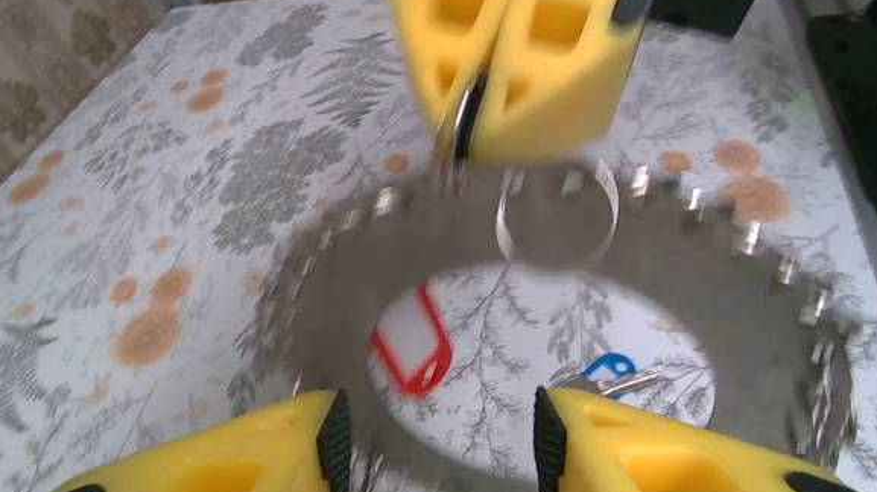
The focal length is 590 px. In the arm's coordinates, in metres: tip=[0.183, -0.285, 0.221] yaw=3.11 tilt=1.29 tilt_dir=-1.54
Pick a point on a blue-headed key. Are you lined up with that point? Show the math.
Blue-headed key: pixel (608, 369)
Where the gripper would land if lowered vertically: below the image
Error right in the image ≈ 0.044 m
Error up in the image ≈ 0.120 m
Image right, in the arm's axes = (cos(yaw), sin(yaw)) = (cos(3.11), sin(3.11)) = (-1.000, 0.032)
Image up, in the arm's axes = (-sin(yaw), cos(yaw)) = (-0.032, -1.000)
Move = error right × image right + error up × image up = 0.044 × (-1.000, 0.032) + 0.120 × (-0.032, -1.000) = (-0.048, -0.119) m
Goal = tip + move = (0.183, -0.285) + (-0.048, -0.119) = (0.135, -0.404) m
Distance to move = √((-0.048)² + (-0.119)²) = 0.128 m
Lined up (within 0.02 m)? 0.128 ≥ 0.02, so no
